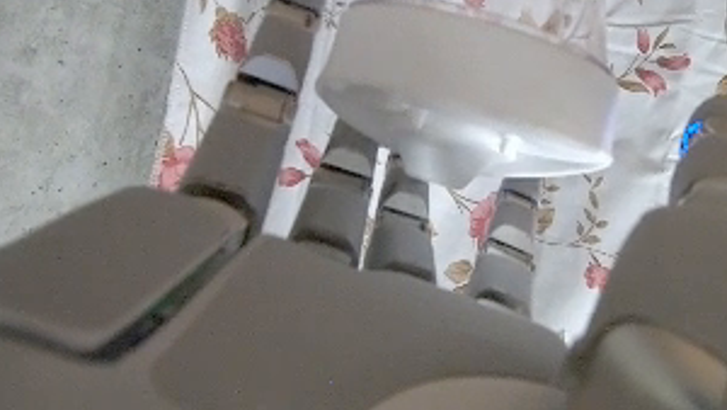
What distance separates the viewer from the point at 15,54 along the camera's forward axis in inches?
17.50

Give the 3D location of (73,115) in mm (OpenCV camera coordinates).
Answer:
(-246, -76, 521)

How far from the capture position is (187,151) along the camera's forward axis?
0.483 m

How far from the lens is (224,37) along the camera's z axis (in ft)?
1.507

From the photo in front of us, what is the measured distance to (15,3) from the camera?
43.0cm

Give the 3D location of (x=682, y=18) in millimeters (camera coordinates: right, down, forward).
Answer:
(250, -135, 376)

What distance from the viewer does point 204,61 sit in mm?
470

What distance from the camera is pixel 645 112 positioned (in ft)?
1.265

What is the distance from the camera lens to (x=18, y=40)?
1.450 feet

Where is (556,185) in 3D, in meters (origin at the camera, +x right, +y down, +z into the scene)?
(0.153, -0.014, 0.407)

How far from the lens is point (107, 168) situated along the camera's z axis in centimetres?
58.8

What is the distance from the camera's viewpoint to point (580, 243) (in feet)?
1.319
